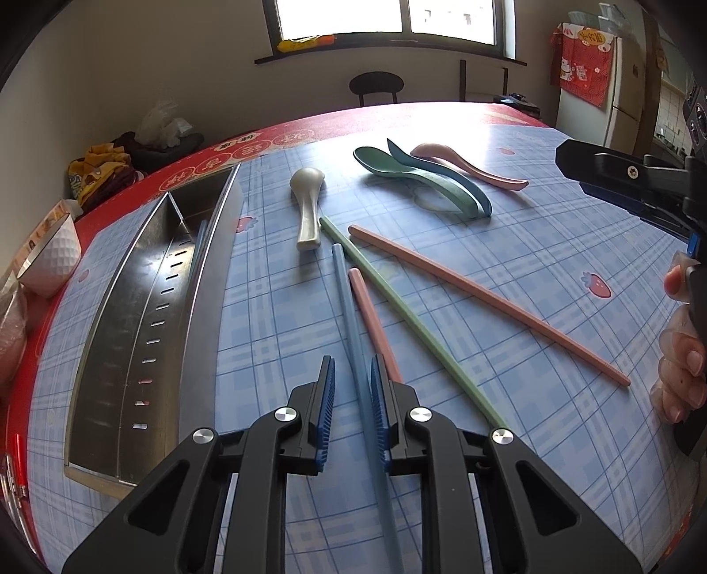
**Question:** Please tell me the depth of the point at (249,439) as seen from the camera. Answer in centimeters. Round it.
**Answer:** I'd say 7 centimeters.

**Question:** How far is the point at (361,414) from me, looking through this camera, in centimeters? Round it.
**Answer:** 12 centimeters, roughly.

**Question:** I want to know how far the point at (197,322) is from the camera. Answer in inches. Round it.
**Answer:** That's 5 inches.

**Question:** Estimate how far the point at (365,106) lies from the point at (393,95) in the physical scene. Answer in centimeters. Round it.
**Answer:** About 14 centimeters, straight-line.

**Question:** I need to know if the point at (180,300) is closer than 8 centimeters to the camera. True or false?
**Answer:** False

